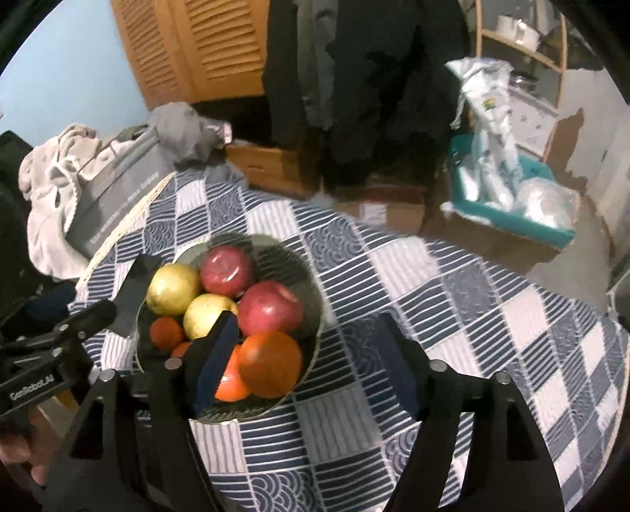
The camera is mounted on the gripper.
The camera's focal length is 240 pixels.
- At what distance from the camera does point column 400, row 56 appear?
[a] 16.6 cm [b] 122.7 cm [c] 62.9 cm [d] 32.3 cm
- d
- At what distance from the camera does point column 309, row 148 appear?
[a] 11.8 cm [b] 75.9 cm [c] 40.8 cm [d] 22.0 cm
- b
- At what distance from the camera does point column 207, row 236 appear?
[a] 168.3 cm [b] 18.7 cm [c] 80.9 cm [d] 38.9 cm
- d
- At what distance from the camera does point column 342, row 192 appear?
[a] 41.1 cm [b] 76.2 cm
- b
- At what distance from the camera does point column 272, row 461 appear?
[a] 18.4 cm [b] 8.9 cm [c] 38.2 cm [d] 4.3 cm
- a
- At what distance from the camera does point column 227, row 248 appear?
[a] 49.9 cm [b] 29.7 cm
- b
